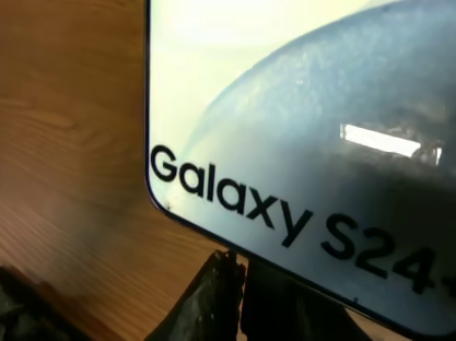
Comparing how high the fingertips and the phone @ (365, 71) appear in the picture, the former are lower.
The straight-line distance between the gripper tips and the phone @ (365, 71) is 62 millimeters.
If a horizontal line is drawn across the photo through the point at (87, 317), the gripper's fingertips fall above it.
